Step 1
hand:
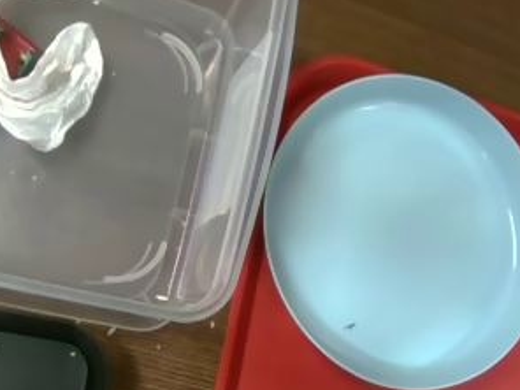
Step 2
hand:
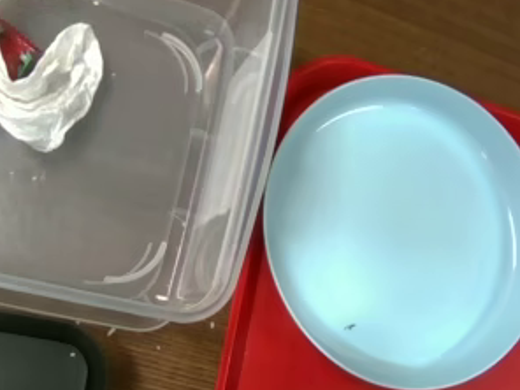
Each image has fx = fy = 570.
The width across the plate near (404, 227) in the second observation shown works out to 7.3 inches.
